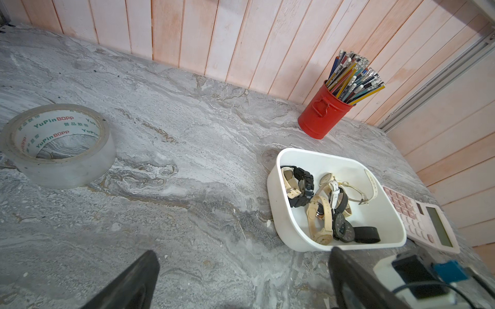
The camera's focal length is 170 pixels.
In the tool frame, the tape roll located at (47, 122) is offset from the fingertips by 0.255 m to the left, 0.025 m up and 0.158 m forward.
The axial distance from the jaws to the pencil pot located at (325, 111) is 0.358 m.
Aligning the TCP with the pencil pot located at (325, 111) requires a shift to the right.
